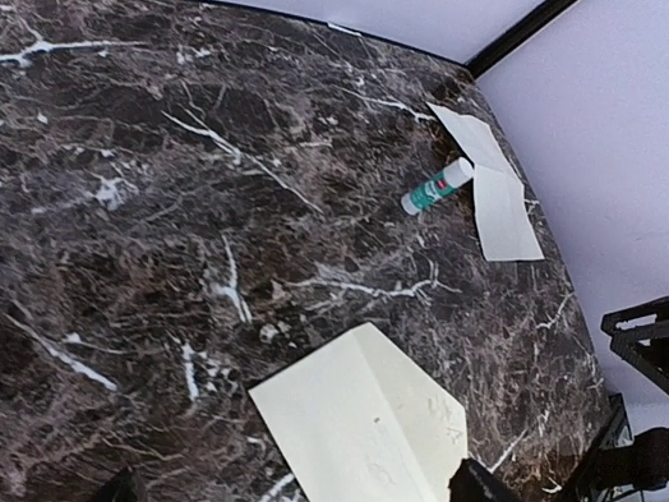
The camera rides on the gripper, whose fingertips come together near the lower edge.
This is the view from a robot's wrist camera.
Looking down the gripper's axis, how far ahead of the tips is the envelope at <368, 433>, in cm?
18.6

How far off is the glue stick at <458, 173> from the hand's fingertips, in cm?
38.3

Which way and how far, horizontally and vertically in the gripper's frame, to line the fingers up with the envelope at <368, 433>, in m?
right by 0.060 and down by 0.180

